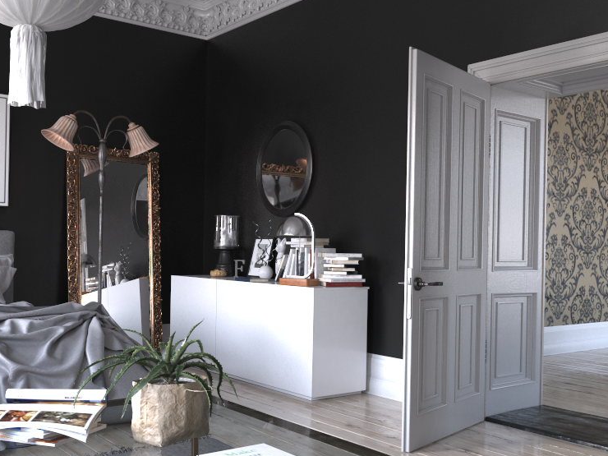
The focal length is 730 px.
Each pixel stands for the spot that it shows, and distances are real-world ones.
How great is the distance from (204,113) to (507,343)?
15.0 feet

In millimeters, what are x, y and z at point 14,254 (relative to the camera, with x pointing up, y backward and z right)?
(-254, -7102, -2774)

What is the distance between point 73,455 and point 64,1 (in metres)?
2.24

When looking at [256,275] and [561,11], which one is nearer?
[561,11]

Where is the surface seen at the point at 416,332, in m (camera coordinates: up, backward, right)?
(-0.62, -4.26, 0.66)

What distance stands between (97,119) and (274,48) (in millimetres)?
1967

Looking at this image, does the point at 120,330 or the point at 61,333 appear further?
the point at 120,330

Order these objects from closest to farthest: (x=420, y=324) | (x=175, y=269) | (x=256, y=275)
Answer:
1. (x=420, y=324)
2. (x=256, y=275)
3. (x=175, y=269)

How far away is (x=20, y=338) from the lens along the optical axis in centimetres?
452

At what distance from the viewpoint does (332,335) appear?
5.67m

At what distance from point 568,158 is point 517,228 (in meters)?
3.71

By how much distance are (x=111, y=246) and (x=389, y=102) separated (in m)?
3.35

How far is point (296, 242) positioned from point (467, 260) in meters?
1.85

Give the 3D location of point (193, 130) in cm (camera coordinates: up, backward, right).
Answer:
(110, -827, -124)

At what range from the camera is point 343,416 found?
16.8ft

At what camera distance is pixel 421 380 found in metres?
4.35

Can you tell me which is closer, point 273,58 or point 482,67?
point 482,67

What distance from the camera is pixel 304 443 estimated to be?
90.8 inches

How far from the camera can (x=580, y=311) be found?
876cm

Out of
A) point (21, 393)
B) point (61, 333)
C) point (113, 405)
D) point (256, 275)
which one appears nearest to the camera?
point (21, 393)

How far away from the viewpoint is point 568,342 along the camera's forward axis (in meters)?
8.55

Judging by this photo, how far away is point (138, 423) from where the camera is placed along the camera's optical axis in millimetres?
2272

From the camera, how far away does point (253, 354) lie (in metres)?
6.22
